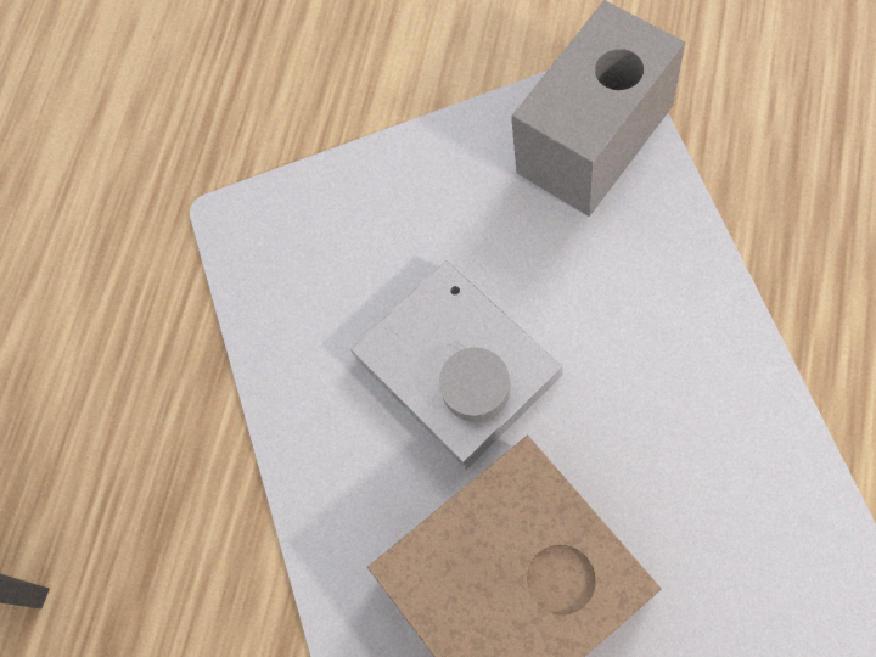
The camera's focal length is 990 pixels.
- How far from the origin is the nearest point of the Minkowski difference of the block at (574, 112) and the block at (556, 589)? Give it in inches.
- 5 inches.
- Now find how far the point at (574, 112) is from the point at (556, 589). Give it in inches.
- 9 inches.
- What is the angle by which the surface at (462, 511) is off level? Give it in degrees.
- 0°.
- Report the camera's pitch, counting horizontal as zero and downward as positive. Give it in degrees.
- 69°.
